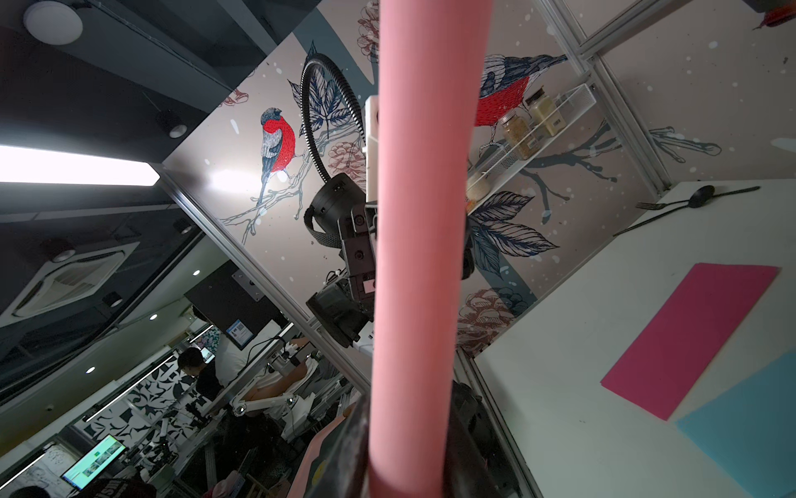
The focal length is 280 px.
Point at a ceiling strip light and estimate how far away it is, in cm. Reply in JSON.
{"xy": [72, 166], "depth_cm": 49.5}
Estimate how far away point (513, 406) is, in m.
0.594
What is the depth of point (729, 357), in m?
0.402
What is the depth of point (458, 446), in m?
0.070
